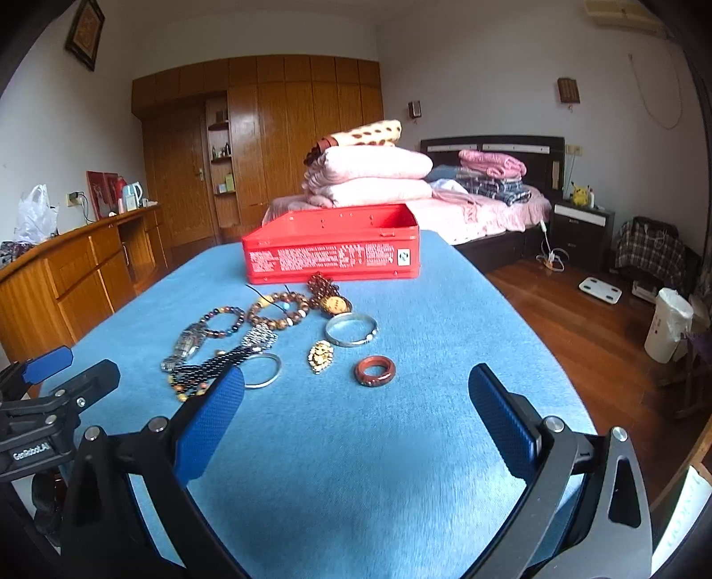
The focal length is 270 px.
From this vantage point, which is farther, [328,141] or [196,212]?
[196,212]

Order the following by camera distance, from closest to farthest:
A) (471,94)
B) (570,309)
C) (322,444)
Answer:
(322,444), (570,309), (471,94)

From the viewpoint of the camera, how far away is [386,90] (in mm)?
3374

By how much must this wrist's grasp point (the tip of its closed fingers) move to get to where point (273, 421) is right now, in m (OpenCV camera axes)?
(-0.057, 0.050, 0.034)

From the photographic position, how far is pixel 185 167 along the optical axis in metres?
3.092

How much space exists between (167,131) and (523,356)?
449.3 cm

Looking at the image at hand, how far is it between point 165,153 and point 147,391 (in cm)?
424.8

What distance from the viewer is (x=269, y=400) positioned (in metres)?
0.181

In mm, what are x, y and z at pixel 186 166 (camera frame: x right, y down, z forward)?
(-2463, -1806, 3088)

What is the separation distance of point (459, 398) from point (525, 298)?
1.436m

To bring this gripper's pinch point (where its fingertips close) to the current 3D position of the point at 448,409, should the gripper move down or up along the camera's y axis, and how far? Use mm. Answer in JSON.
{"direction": "down", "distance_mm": 41}

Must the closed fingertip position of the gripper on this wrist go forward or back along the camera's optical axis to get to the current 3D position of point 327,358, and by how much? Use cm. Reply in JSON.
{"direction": "forward", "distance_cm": 9.0}

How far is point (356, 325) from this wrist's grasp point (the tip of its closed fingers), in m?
0.135

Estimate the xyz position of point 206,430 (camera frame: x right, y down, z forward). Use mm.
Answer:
(-49, 45, 71)

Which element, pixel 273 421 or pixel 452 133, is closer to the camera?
pixel 273 421

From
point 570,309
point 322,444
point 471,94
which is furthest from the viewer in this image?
point 471,94

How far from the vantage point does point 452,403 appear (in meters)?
0.165

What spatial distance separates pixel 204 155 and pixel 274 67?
5.267ft

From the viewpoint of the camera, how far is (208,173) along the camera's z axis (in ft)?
10.651

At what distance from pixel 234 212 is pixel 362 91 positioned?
8.633 ft

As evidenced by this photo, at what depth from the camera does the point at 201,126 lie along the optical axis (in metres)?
2.942

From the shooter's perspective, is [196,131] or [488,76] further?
[196,131]

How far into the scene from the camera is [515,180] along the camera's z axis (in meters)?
1.567

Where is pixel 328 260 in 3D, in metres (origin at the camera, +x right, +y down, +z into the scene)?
(-0.038, -0.041, 0.359)

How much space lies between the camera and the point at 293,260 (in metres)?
0.363

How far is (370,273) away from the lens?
0.360m

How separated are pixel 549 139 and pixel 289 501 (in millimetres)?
2793
